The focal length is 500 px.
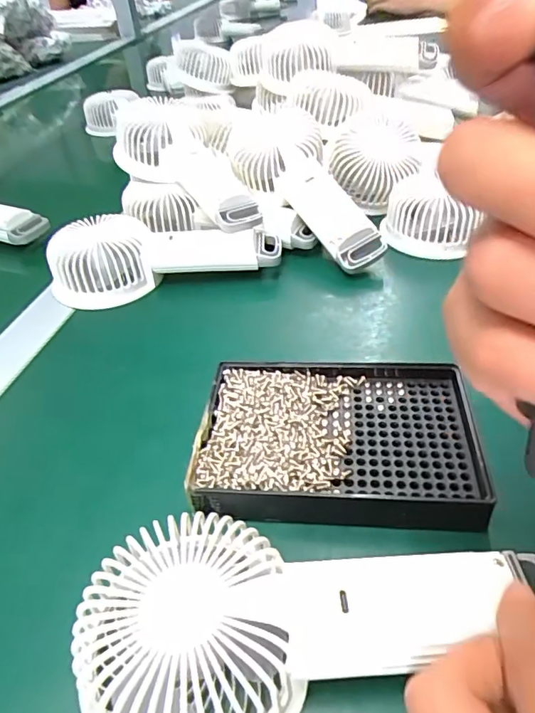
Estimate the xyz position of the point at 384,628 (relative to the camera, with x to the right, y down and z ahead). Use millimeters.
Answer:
(41, 96, 179)

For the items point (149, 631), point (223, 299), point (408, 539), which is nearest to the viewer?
point (149, 631)

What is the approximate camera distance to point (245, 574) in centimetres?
18.6

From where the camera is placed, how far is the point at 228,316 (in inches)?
14.49

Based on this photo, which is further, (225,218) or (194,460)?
(225,218)

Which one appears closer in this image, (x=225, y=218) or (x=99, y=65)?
(x=225, y=218)

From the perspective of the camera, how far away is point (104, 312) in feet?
1.25

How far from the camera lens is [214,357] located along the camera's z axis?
0.34 metres

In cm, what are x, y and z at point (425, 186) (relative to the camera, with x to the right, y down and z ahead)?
(13.0, -14.0, 41.6)

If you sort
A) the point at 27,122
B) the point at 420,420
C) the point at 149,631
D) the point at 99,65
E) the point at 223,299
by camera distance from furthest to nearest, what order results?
the point at 99,65 → the point at 27,122 → the point at 223,299 → the point at 420,420 → the point at 149,631

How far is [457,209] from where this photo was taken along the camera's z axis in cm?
38.2

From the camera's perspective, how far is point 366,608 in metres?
0.18

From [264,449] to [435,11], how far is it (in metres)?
1.19

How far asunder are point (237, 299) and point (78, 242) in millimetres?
128

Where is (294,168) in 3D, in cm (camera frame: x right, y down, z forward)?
(2.2, -15.2, 40.9)

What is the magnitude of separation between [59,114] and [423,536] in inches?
45.32

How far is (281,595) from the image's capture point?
0.18 metres

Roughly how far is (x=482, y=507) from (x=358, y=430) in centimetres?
7.0

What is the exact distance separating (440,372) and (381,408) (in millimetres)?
42

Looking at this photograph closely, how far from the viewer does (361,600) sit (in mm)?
185

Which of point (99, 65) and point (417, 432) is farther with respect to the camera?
point (99, 65)

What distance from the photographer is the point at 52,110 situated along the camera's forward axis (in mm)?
1053

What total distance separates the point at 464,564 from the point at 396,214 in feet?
0.99
